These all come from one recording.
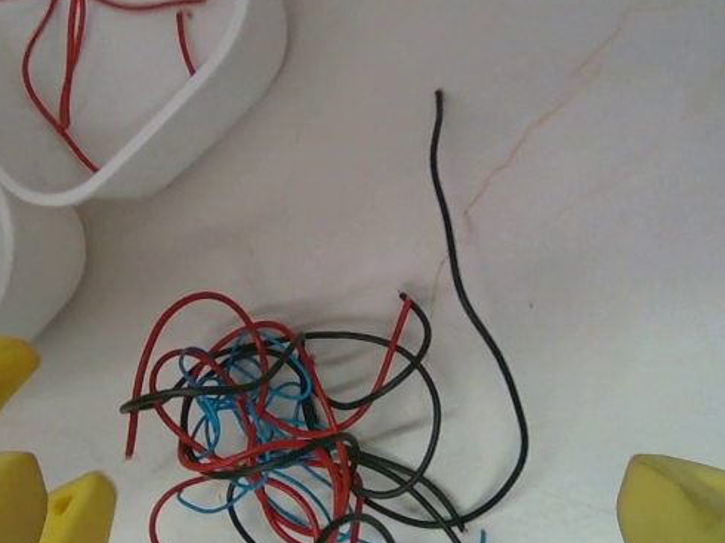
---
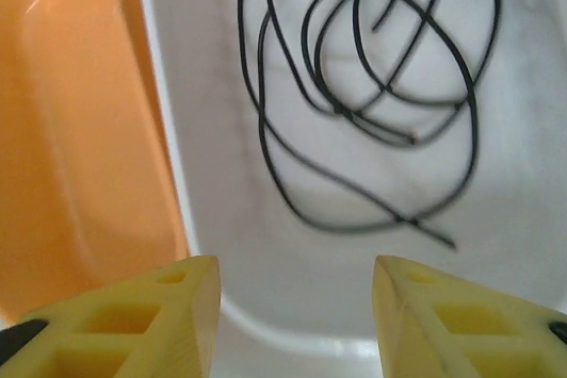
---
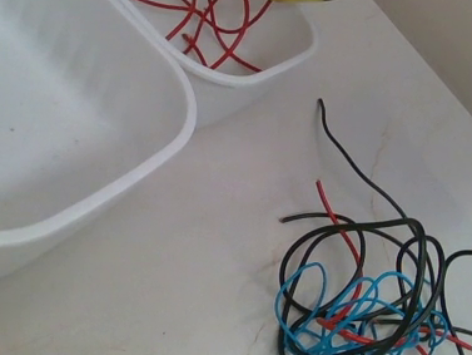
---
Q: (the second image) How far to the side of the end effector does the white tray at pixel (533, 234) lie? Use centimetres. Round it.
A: Right by 10 cm.
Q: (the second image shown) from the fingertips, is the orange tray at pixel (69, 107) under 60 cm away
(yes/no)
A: Yes.
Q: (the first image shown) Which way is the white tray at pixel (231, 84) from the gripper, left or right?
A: Left.
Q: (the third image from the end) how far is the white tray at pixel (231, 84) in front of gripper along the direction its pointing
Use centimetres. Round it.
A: 20 cm.
